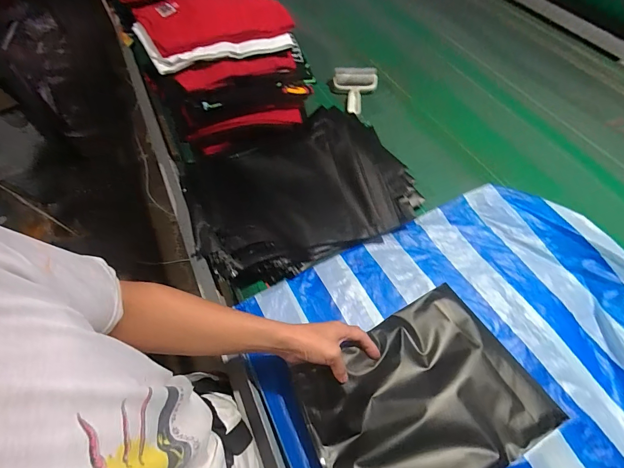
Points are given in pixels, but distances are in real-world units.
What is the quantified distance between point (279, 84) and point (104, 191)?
1.57m

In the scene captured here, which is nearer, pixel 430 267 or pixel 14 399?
pixel 14 399

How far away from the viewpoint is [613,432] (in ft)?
1.59

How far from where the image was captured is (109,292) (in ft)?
1.20

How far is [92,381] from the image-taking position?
24.1 cm

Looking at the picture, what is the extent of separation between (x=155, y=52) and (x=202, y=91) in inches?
3.83

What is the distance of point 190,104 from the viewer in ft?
2.25

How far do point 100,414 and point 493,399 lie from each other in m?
0.51

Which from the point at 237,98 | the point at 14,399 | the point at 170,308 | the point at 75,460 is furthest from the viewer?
the point at 237,98

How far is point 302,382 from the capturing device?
20.43 inches

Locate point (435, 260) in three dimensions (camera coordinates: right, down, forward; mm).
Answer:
(240, 50, 660)

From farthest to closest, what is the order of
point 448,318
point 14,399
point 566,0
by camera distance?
1. point 566,0
2. point 448,318
3. point 14,399

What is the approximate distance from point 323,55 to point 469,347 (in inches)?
41.15

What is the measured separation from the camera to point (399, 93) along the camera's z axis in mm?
901

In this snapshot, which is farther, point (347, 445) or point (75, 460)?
point (347, 445)

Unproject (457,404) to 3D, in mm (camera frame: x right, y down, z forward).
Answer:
(213, 249, 500)

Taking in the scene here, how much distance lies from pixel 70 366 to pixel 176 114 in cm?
61.2

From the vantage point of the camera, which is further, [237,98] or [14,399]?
[237,98]

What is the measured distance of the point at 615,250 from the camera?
2.042ft

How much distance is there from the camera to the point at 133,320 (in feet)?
1.37

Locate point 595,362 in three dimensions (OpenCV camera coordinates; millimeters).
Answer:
(451, 204, 543)

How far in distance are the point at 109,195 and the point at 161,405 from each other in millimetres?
1902

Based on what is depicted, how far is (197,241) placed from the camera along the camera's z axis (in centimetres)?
65.6
